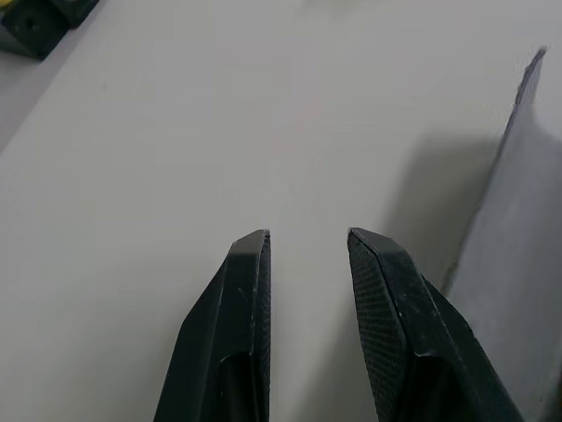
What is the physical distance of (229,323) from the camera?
6.4 cm

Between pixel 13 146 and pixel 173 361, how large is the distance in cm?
28.2

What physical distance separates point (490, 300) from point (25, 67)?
1.244 ft

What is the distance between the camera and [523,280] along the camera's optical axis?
0.439ft

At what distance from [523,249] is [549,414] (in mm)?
55

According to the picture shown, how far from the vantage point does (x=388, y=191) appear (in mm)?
161

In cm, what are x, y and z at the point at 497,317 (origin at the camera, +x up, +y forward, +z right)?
(-3.8, 13.1, 7.7)

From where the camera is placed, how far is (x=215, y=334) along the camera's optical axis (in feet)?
0.204

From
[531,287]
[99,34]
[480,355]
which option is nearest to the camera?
[480,355]

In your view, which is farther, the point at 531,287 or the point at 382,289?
the point at 531,287

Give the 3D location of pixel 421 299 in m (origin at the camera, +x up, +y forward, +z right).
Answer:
(-0.016, 0.067, 0.025)

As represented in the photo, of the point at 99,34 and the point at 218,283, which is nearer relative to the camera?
the point at 218,283

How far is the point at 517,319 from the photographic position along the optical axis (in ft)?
0.424

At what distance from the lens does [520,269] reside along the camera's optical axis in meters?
0.135

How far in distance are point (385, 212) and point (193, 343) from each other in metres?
0.113

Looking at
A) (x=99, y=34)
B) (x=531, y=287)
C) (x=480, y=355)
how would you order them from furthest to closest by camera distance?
(x=99, y=34), (x=531, y=287), (x=480, y=355)

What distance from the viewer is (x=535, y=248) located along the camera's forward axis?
0.450 feet

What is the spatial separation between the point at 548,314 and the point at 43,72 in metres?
0.368

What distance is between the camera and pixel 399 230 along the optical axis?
0.491 feet

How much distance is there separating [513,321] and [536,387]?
0.021 metres

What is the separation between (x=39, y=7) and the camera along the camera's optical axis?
11.22 inches

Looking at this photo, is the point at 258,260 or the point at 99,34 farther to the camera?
the point at 99,34

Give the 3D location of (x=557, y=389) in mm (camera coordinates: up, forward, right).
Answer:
(-58, 119, 89)
